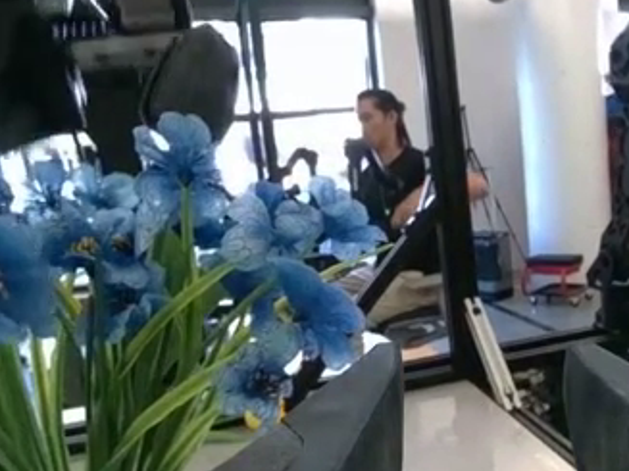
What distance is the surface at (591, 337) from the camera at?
Its depth is about 79.9 cm.
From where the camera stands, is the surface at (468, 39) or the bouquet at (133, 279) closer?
That would be the bouquet at (133, 279).
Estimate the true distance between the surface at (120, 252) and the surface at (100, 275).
It's about 0.9 cm.
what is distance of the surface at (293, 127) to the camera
Roughly 462.8 cm.
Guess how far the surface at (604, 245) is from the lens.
Estimated at 79.0 cm.
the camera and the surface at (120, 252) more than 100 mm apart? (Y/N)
Y
